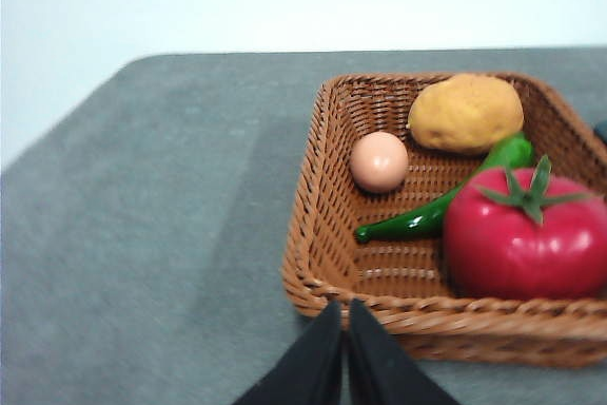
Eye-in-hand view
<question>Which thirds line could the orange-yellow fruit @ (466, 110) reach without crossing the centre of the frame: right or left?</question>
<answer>Right.</answer>
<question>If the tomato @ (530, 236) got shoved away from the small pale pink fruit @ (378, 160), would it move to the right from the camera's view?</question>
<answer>Yes.</answer>
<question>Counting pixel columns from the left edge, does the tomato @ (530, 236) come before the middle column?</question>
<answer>No.</answer>
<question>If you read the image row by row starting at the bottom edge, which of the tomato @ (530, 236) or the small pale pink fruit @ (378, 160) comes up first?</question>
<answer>The tomato.</answer>
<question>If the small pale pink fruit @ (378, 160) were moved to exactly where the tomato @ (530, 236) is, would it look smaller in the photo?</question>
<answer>No.</answer>
